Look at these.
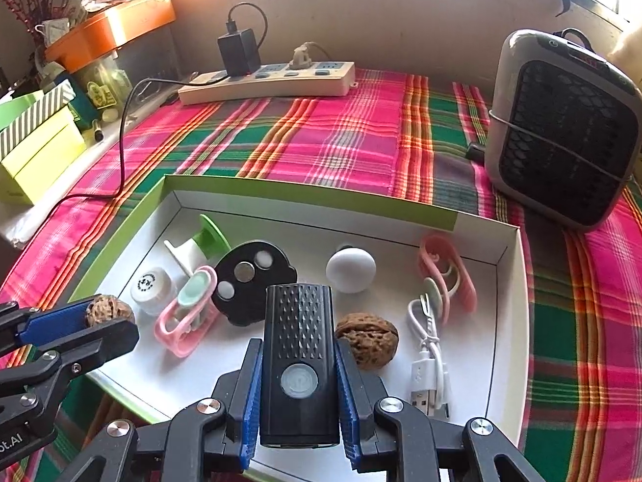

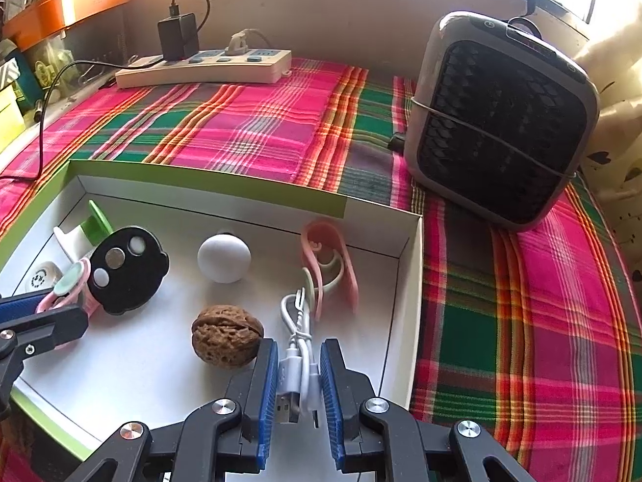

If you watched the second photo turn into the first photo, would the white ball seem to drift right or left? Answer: Right.
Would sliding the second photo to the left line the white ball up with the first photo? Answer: No.
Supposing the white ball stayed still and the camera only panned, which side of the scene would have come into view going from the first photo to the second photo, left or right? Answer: Right.
